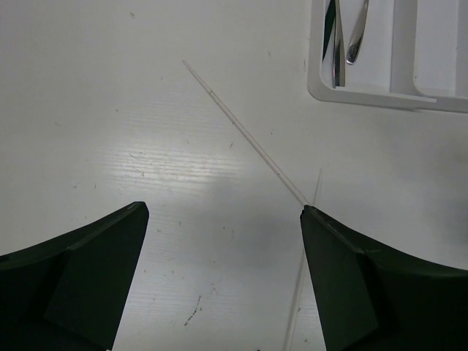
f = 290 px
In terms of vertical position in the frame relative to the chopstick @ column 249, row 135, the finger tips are further down.
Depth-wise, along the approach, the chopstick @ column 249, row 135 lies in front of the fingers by 0.175 meters.
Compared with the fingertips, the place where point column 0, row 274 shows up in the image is lower.
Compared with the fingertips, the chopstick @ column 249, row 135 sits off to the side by 0.023 meters to the right.
